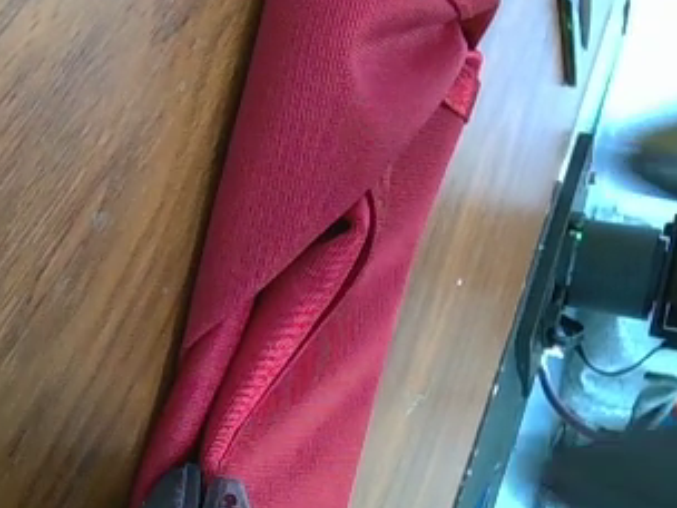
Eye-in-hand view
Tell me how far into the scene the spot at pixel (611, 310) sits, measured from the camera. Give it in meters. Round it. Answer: 0.60 meters or so.
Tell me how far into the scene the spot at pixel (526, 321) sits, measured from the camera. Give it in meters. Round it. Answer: 0.56 meters or so.
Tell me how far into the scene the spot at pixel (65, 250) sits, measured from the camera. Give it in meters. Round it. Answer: 0.11 meters or so.
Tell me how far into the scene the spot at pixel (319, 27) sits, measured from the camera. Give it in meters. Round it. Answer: 0.15 meters or so.
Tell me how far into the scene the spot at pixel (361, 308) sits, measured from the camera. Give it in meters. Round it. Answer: 0.19 meters or so.
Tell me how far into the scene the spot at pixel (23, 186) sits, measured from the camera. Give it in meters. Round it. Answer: 0.10 meters or so.
